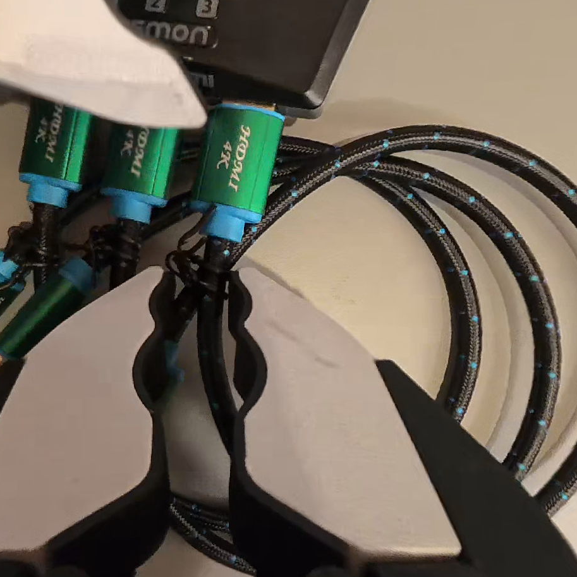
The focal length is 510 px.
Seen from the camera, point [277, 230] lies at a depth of 16.1cm.
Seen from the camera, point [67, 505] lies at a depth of 6.3cm.
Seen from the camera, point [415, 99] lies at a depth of 16.5cm.
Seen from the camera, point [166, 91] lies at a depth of 11.2cm.
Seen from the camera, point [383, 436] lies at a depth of 8.2cm.
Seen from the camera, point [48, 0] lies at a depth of 8.9cm.
